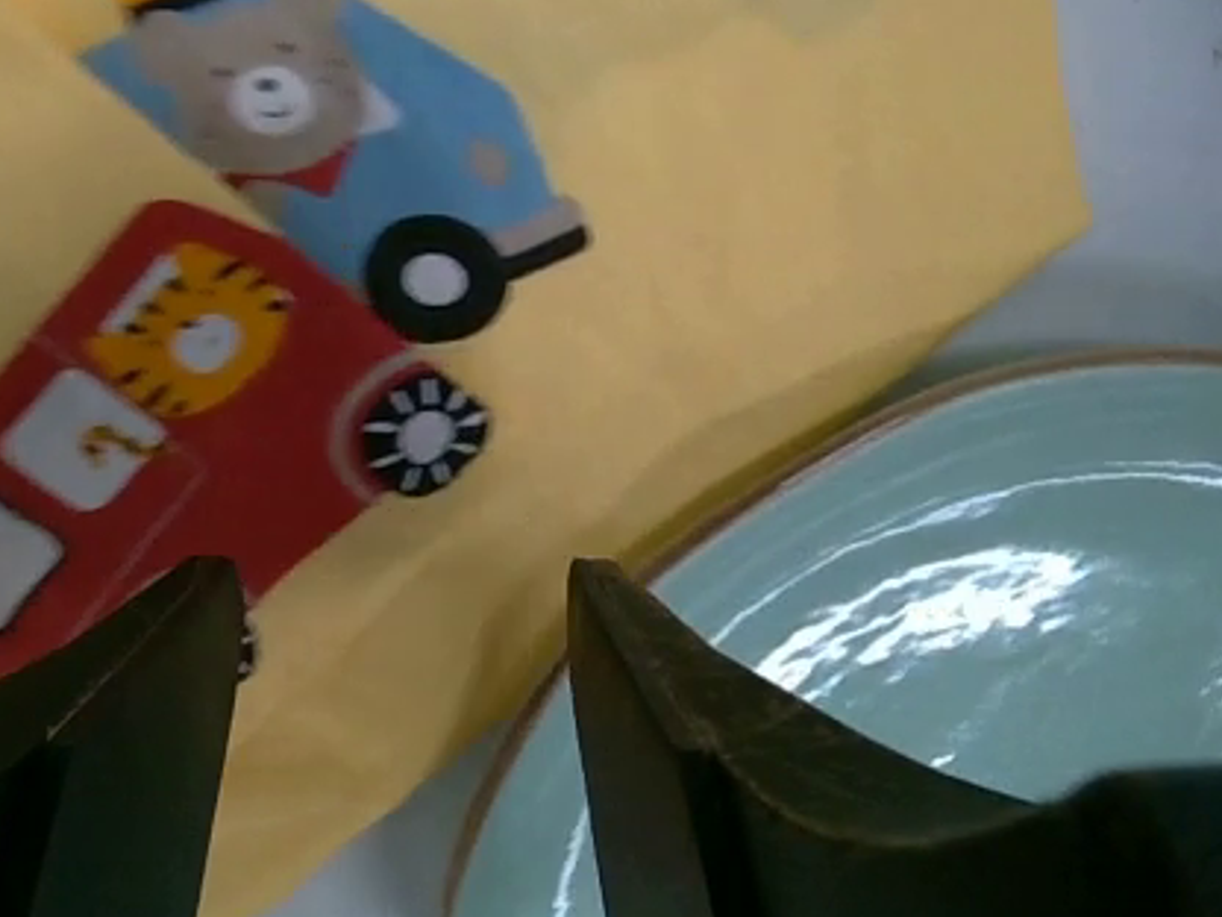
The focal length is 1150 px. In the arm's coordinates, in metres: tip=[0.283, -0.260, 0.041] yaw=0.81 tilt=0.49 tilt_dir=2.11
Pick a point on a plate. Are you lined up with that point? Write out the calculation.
Plate: pixel (1053, 577)
Going straight down, the gripper lands at: (382, 506)
Offset right in the picture ~ 0.107 m
Offset up in the picture ~ -0.018 m
Picture right, in the arm's axes = (cos(yaw), sin(yaw)) = (cos(0.81), sin(0.81)) = (0.689, 0.724)
Picture up, in the arm's axes = (-sin(yaw), cos(yaw)) = (-0.724, 0.689)
Move = offset right * picture right + offset up * picture up = 0.107 * (0.689, 0.724) + (-0.018) * (-0.724, 0.689) = (0.087, 0.065) m
New position = tip + move = (0.283, -0.260) + (0.087, 0.065) = (0.370, -0.195) m
Distance to move = sqrt(0.087**2 + 0.065**2) = 0.109 m
Lined up (within 0.02 m)? 0.109 >= 0.02, so no
